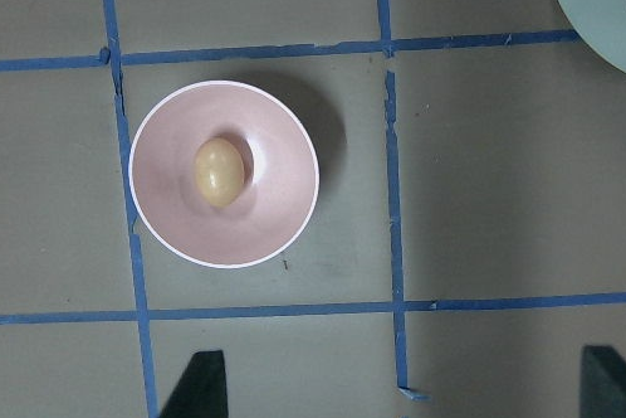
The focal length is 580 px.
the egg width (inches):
1.6
